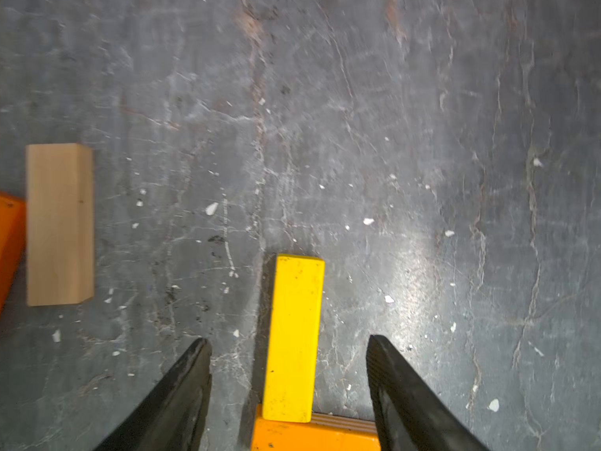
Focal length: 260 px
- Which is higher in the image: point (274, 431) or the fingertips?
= the fingertips
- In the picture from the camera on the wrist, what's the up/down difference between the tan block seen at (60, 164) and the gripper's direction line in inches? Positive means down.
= -1.5
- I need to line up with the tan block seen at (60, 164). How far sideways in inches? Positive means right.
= -5.3
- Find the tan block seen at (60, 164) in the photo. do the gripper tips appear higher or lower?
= lower
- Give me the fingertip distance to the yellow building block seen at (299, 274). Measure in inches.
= 2.5
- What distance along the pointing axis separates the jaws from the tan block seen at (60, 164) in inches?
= 3.4
